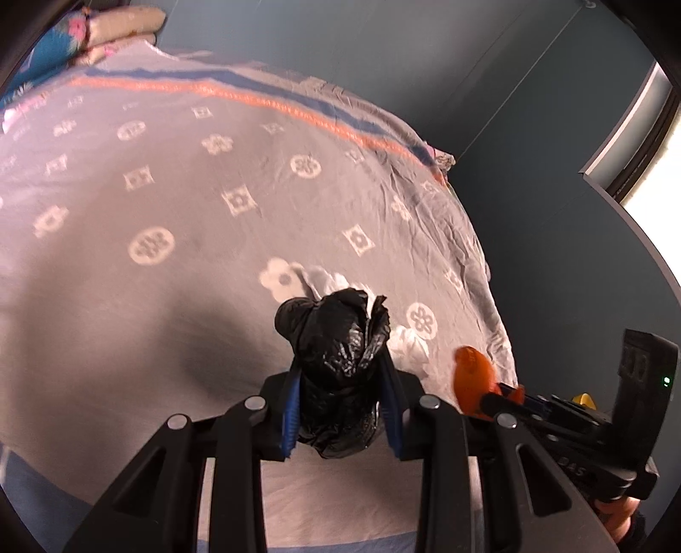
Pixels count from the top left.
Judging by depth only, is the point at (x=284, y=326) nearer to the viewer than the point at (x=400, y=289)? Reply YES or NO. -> YES
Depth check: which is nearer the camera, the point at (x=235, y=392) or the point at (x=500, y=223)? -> point at (x=235, y=392)
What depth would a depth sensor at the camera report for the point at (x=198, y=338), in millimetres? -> 172
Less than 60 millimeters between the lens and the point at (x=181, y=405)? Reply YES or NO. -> NO
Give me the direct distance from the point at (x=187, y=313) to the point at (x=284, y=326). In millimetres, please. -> 112
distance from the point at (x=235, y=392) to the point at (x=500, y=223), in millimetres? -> 1109
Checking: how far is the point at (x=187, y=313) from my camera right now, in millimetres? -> 178
